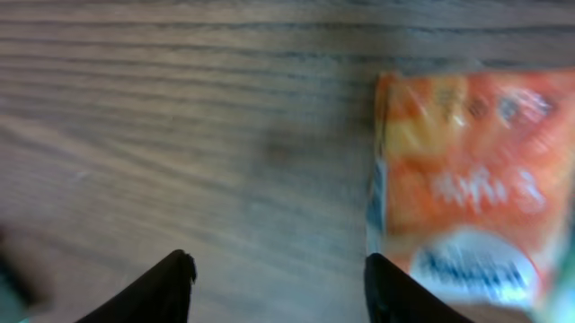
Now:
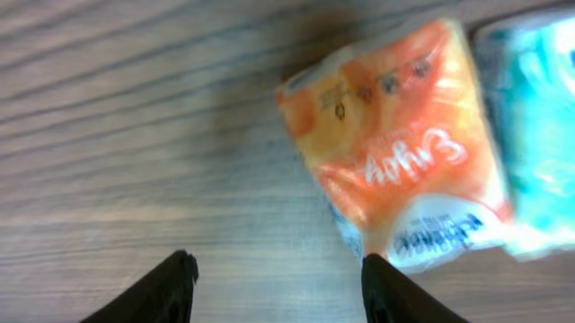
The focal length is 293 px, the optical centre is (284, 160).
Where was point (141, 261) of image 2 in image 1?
[286, 251]
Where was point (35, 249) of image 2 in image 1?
[185, 200]
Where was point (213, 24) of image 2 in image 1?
[527, 55]
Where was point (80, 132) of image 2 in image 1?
[315, 107]
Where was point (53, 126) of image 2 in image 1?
[292, 92]
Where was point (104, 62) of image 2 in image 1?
[388, 51]
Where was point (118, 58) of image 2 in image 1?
[405, 53]
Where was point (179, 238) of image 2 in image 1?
[343, 243]
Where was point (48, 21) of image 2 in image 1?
out of view
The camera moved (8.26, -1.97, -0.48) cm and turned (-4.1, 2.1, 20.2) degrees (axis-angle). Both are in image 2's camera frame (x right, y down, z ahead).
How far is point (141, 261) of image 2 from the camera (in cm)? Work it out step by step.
Same point in image 1: (286, 251)
Lens distortion: small
Corrected for the turn = (286, 251) rotated by (4.1, -2.1, -20.2) degrees = (303, 225)
Parallax in x = 303 - 141 = 162 px
Pixels from centre = 303 - 284 = 19 px
Depth = (focal length * move right - pixels from centre * move ahead) / parallax = (293 * 8.26 - 19 * (-0.48)) / 162 = (2420.18 - (-9.12)) / 162 = 2429.3 / 162 = 15.0 cm
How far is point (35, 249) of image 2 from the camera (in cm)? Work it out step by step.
Same point in image 1: (185, 200)
Lens distortion: small
Corrected for the turn = (185, 200) rotated by (4.1, -2.1, -20.2) degrees = (191, 213)
Parallax in x = 191 - 35 = 156 px
Pixels from centre = 191 - 284 = -93 px
Depth = (focal length * move right - pixels from centre * move ahead) / parallax = (293 * 8.26 - (-93) * (-0.48)) / 156 = (2420.18 - 44.64) / 156 = 2375.54 / 156 = 15.2 cm
